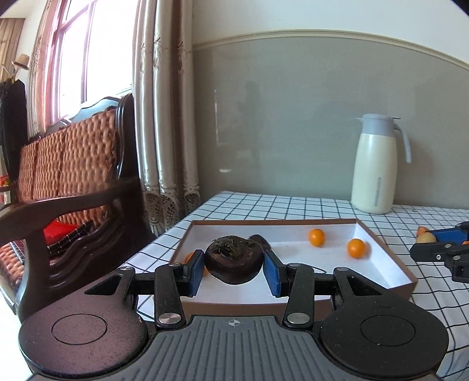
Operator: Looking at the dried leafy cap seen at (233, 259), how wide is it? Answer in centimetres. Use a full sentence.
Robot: For the dried leafy cap seen at (233, 259), the width is 3.7 cm.
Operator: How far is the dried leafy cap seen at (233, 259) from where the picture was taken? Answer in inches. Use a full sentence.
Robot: From the lens, the dried leafy cap seen at (233, 259) is about 5.3 in away.
